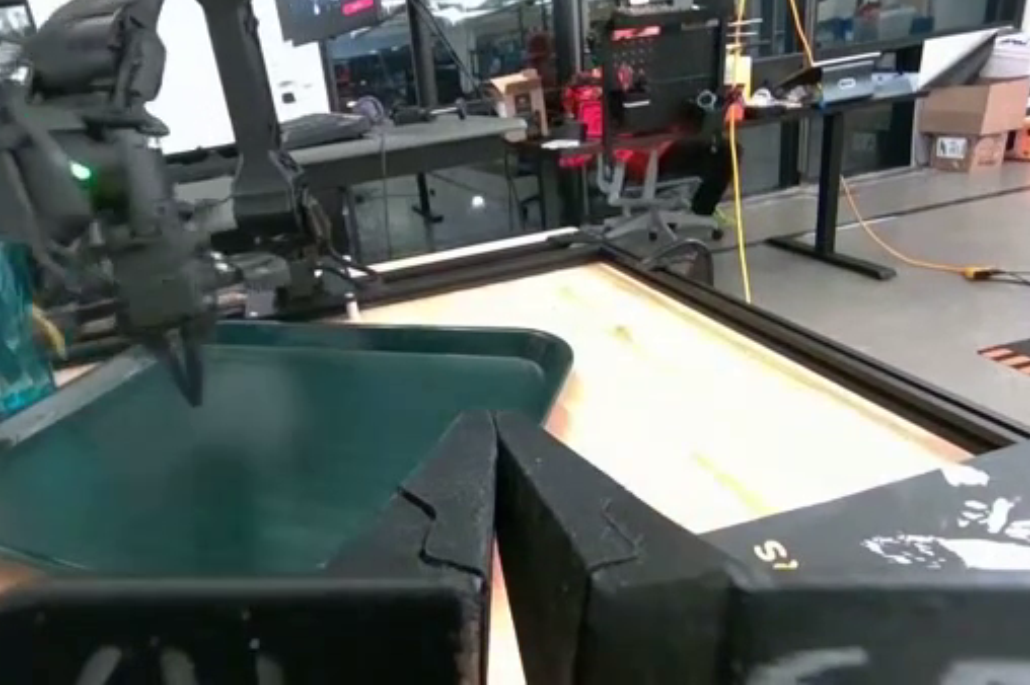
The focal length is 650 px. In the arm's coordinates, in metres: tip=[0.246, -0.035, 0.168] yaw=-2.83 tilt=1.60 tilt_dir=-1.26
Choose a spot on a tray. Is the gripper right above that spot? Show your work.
Tray: at (118, 483)
Where the gripper would land: below the image
Error right in the image ≈ -0.265 m
Error up in the image ≈ 0.306 m
Image right, in the arm's axes = (cos(yaw), sin(yaw)) = (cos(-2.83), sin(-2.83)) = (-0.952, -0.307)
Image up, in the arm's axes = (-sin(yaw), cos(yaw)) = (0.307, -0.952)
Move = error right × image right + error up × image up = -0.265 × (-0.952, -0.307) + 0.306 × (0.307, -0.952) = (0.346, -0.210) m
Goal = tip + move = (0.246, -0.035) + (0.346, -0.210) = (0.592, -0.245) m
Length of the move = √(0.346² + (-0.210)²) = 0.405 m
Lined up (within 0.02 m)? 0.405 ≥ 0.02, so no
